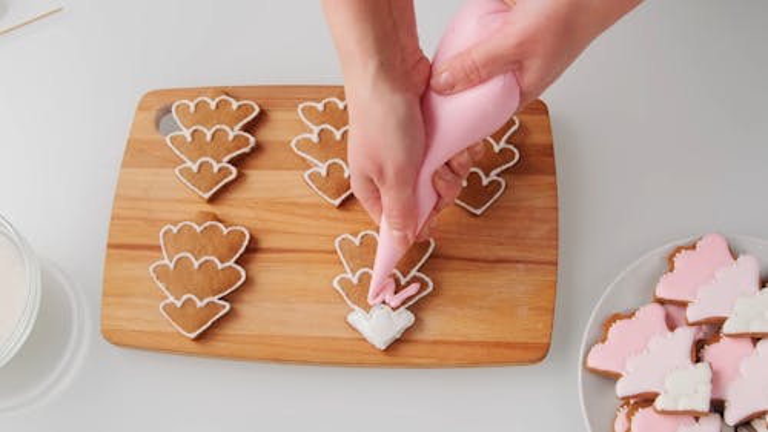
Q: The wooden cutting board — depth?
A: 105.2 centimeters.
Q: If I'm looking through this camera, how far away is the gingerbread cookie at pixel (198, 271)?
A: 104.5 centimeters.
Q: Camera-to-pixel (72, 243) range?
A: 111.1 centimeters.
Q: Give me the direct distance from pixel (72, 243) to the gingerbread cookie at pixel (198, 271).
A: 13.8 centimeters.
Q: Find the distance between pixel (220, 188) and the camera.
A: 107.6 centimeters.
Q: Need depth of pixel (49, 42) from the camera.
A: 119.1 centimeters.
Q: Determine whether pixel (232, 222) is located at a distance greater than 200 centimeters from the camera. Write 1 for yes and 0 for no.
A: 0
